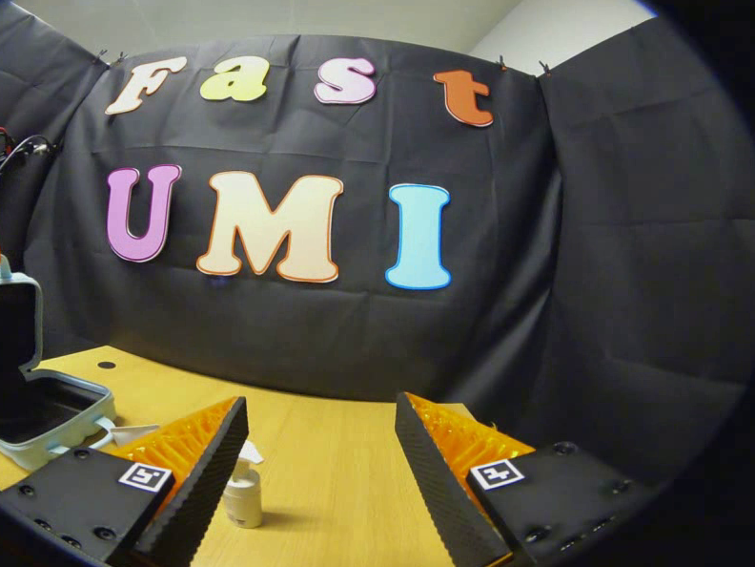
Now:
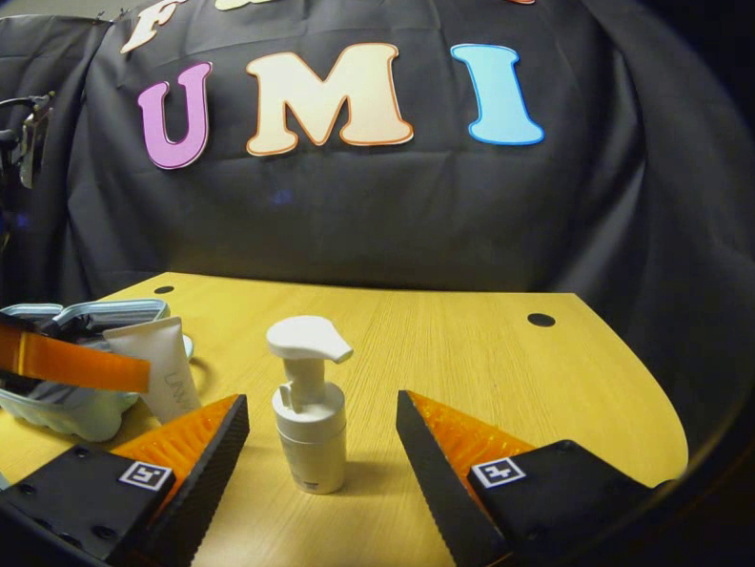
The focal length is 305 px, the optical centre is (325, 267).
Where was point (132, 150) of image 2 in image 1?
[94, 226]
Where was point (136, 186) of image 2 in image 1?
[92, 264]
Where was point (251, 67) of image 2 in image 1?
[214, 180]
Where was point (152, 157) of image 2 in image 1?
[111, 242]
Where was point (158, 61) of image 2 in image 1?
[135, 141]
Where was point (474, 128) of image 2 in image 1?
[390, 273]
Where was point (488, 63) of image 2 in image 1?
[419, 206]
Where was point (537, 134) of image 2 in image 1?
[444, 279]
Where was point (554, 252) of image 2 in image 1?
[446, 373]
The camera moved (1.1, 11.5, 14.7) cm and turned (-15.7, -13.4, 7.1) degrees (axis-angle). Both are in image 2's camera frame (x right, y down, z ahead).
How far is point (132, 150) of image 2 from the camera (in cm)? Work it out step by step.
In image 1: (94, 226)
Lens distortion: too large to triangulate
Depth by eye: about 76.2 cm
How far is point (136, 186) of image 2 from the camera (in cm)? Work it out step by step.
In image 1: (92, 264)
Lens distortion: too large to triangulate
Depth by eye: about 80.4 cm
